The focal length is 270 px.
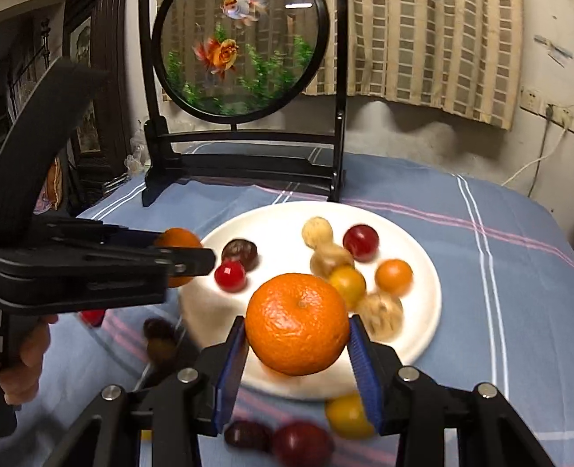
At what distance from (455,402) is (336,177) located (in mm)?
346

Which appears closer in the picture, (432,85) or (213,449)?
(213,449)

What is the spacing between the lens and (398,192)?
16.45 inches

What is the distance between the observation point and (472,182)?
437mm

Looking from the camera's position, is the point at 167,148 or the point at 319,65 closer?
the point at 319,65

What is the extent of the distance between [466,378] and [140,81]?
1.723 meters

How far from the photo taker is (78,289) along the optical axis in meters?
0.078

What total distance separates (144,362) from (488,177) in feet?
3.723

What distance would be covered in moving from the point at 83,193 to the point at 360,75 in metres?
1.896

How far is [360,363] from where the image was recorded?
8.5 centimetres

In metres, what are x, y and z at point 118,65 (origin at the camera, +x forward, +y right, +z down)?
(1.060, -0.916, -0.921)

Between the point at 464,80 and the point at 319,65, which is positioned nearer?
the point at 319,65

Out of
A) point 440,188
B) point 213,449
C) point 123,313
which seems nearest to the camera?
point 213,449

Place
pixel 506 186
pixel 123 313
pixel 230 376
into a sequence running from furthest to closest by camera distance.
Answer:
1. pixel 506 186
2. pixel 123 313
3. pixel 230 376

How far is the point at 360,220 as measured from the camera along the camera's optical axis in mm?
333

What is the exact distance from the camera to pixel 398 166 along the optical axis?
0.502 meters

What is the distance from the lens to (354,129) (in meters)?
0.974

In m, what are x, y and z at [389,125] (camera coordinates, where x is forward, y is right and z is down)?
(0.907, 0.371, -0.406)

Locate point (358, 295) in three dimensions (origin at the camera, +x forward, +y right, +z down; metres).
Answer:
(0.230, 0.063, 0.054)

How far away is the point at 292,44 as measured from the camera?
314mm

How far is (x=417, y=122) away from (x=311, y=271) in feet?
2.788

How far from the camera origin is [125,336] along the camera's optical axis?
233mm

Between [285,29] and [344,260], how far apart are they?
31.9 centimetres
